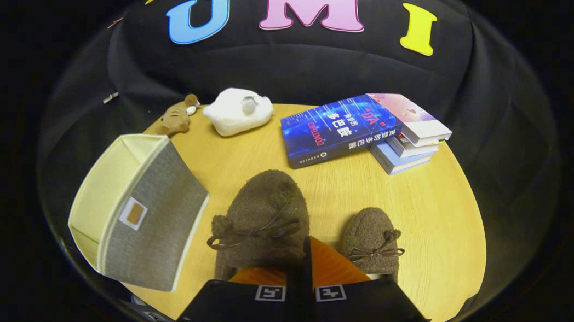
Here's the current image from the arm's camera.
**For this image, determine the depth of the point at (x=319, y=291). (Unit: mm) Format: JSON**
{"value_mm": 60}

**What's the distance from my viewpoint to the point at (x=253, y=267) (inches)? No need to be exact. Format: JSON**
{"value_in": 4}

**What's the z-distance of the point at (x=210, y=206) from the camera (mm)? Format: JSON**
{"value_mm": 329}

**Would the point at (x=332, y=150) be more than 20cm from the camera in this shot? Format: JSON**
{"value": true}

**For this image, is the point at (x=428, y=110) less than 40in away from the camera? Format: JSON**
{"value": true}

